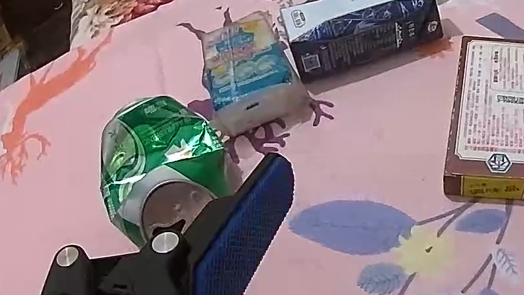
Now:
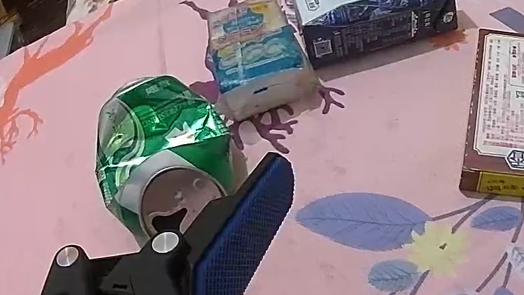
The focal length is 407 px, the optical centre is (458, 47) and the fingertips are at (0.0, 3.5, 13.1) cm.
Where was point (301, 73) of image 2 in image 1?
[290, 87]
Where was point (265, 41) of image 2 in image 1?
[256, 58]
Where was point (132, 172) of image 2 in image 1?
[134, 187]
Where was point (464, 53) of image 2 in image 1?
[450, 60]
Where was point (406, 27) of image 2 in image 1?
[391, 38]
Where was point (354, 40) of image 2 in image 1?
[341, 53]
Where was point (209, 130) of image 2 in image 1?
[205, 146]
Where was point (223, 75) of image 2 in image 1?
[217, 93]
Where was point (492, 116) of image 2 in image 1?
[474, 121]
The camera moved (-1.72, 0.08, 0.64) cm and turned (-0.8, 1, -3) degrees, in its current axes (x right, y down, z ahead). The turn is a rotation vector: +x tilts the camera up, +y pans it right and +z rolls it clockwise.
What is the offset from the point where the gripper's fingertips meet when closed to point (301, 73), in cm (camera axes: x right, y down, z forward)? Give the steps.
In image 1: (290, 87)
Lens distortion: too large to triangulate
Depth by eye ≈ 25.2 cm
Right of the camera ≈ -10.3 cm
Down from the camera ≈ 1.7 cm
From the fingertips = (right, down, depth) - fingertips = (-10.3, 1.7, 25.2) - (0.0, 3.5, 13.1) = (-10.3, -1.8, 12.1) cm
Is that point where the fingertips would close? no
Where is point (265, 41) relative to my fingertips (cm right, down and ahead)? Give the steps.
In image 1: (256, 58)
Lens distortion: too large to triangulate
Depth by eye ≈ 26.0 cm
Right of the camera ≈ -13.4 cm
Down from the camera ≈ -0.4 cm
From the fingertips = (right, down, depth) - fingertips = (-13.4, -0.4, 26.0) - (0.0, 3.5, 13.1) = (-13.4, -3.9, 12.9) cm
Is that point where the fingertips would close? no
